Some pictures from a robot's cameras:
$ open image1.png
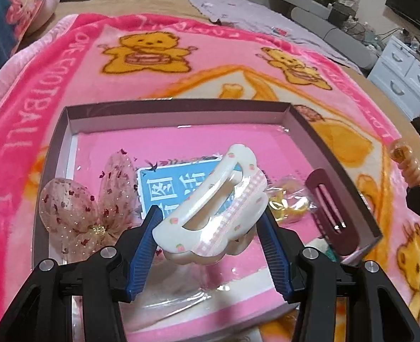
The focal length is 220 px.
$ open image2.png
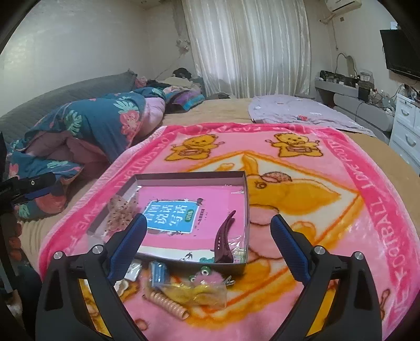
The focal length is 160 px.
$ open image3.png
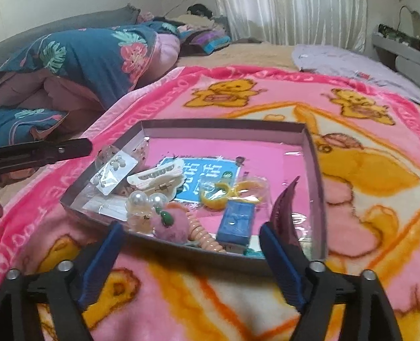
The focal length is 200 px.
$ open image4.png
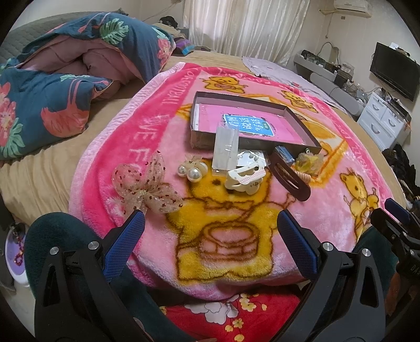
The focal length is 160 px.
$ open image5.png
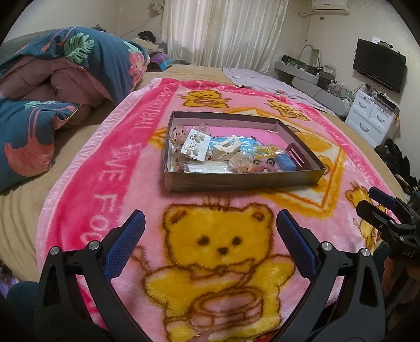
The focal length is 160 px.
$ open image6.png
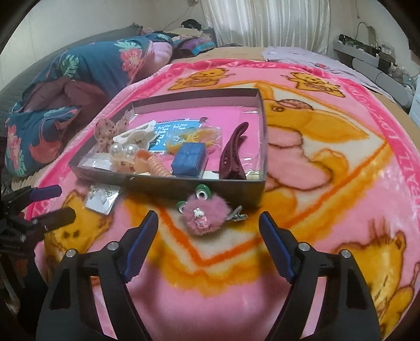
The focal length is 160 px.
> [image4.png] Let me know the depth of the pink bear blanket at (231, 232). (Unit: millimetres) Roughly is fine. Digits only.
210
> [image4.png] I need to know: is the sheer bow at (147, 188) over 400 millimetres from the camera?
no
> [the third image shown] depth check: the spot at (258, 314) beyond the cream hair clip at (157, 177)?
no
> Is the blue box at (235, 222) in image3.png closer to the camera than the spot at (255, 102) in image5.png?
yes
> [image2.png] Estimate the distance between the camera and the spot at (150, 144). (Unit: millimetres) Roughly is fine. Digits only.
657
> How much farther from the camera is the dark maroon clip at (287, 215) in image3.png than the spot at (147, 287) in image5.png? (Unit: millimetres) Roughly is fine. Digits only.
49
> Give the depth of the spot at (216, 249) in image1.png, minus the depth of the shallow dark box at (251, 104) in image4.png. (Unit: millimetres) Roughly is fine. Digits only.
-371
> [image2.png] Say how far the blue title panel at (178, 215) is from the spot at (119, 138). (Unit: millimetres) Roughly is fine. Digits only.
440
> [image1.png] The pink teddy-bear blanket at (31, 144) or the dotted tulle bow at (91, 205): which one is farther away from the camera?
pink teddy-bear blanket
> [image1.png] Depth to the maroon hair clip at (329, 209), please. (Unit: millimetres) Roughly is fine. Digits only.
208
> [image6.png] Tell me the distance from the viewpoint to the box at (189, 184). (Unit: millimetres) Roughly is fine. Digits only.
137
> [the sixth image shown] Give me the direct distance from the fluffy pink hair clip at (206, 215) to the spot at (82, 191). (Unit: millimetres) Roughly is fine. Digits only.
215
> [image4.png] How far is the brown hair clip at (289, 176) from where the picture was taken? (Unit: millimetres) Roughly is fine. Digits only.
258
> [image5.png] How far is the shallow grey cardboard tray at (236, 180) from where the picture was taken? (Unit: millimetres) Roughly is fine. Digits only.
230
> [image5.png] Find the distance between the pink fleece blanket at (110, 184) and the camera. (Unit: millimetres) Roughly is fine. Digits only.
225
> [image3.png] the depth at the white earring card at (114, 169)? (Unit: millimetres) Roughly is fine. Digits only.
249
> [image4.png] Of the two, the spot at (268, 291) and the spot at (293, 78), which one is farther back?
spot at (293, 78)
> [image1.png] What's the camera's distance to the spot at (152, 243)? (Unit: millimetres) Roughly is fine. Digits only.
97
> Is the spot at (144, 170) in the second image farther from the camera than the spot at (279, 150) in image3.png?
yes
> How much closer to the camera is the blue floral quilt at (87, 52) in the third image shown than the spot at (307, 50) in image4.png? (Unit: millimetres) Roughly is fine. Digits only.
1635
